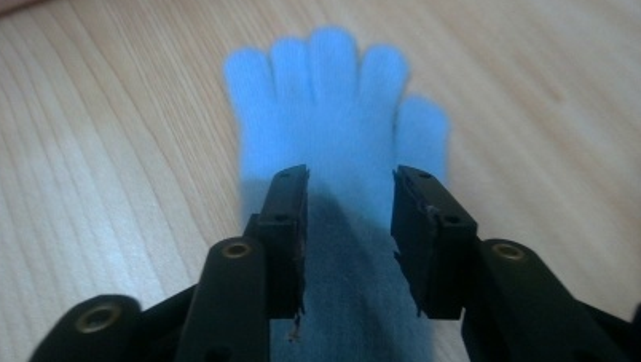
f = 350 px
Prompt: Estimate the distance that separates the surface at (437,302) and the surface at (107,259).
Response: Approximately 11 centimetres

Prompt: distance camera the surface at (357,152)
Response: Approximately 11 centimetres

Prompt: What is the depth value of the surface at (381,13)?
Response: Approximately 16 centimetres

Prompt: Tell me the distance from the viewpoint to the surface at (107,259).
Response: Approximately 12 centimetres

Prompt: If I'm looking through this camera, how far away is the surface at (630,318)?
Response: Approximately 12 centimetres

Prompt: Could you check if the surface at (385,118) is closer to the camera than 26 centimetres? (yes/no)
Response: Yes

